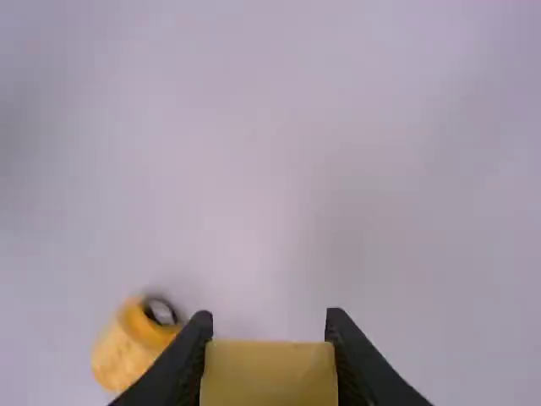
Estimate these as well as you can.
I want the one farther from the camera, the spot at x=249, y=26 or the yellow block located at x=269, y=374.
A) the spot at x=249, y=26
B) the yellow block located at x=269, y=374
A) the spot at x=249, y=26
How far away does the spot at x=490, y=61 sit from the point where this was shot?
A) 376 mm
B) 635 mm
C) 222 mm
C) 222 mm
Give me the range from the camera to the spot at x=141, y=351.
A) 332 mm
B) 208 mm
C) 529 mm
B) 208 mm
What's the camera's distance to the spot at x=475, y=182?
A) 220 mm
B) 381 mm
C) 660 mm
D) 1143 mm
A) 220 mm
